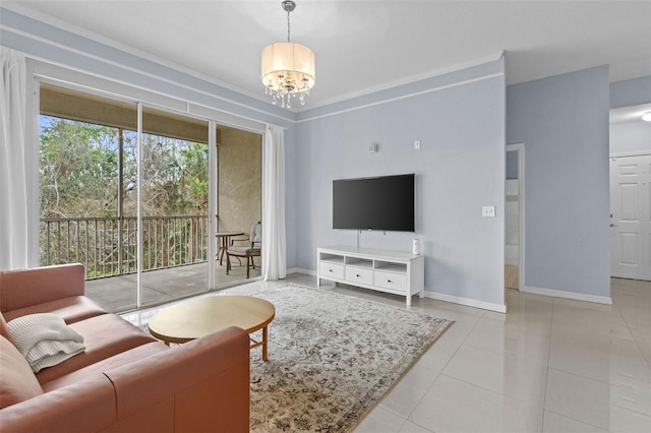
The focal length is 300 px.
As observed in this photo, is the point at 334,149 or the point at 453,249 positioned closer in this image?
the point at 453,249

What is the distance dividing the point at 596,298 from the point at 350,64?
161 inches

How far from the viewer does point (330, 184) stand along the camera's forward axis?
4.85 metres

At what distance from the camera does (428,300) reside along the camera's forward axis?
375cm

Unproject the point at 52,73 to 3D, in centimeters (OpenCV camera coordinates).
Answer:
(-246, -129, 273)

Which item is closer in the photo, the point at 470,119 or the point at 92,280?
the point at 470,119

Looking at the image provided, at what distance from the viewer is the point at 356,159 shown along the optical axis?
14.9ft

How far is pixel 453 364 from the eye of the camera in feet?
7.27

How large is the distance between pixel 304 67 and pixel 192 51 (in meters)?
1.64

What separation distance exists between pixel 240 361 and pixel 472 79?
3.78 meters

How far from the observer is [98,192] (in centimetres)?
407

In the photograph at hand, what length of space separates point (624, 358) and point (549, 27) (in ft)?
9.59

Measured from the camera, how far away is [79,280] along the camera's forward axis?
2.36 m

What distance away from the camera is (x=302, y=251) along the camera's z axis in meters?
5.23

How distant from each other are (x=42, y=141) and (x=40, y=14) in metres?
1.28

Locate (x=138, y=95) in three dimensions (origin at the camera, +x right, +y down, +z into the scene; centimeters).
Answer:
(-203, -132, 329)

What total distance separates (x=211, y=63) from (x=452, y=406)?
4.00 m

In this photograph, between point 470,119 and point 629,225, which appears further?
point 629,225

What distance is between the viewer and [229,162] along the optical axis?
181 inches

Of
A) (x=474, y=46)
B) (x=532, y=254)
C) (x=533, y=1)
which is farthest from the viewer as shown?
(x=532, y=254)

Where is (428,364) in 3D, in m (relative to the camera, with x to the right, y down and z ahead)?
(0.76, 1.08, 2.22)

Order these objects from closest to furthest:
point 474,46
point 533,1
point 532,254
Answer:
point 533,1, point 474,46, point 532,254

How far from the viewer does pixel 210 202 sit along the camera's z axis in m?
4.02
